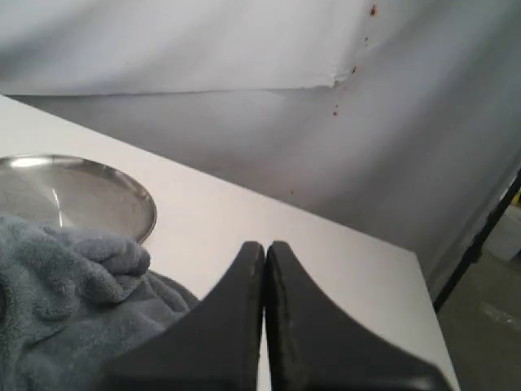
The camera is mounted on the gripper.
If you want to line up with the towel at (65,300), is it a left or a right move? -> Left for the towel at (65,300).
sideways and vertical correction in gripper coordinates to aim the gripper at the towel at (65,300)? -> Go 17.1cm left and 15.2cm down.
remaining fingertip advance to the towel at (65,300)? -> Roughly 19.9cm ahead of the tips.
